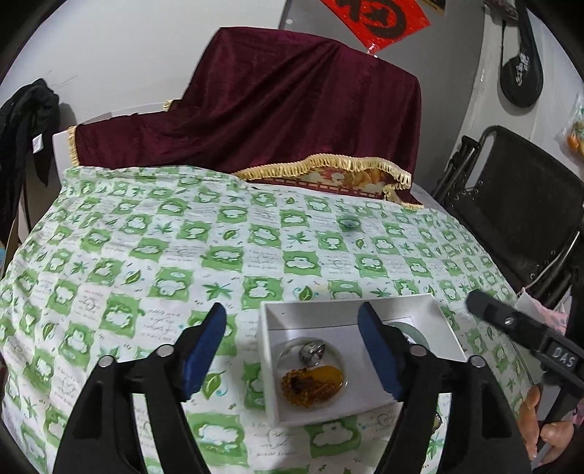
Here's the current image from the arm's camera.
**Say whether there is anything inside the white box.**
Yes, there are items inside the white box.

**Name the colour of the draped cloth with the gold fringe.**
Dark red

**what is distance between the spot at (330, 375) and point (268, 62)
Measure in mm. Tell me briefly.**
It comes to 426 millimetres.

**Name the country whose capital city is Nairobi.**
Kenya

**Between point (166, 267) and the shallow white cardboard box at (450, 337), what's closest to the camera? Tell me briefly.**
That would be the shallow white cardboard box at (450, 337).

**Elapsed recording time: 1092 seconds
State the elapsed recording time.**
1092 seconds

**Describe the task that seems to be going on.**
Handling small items in a box

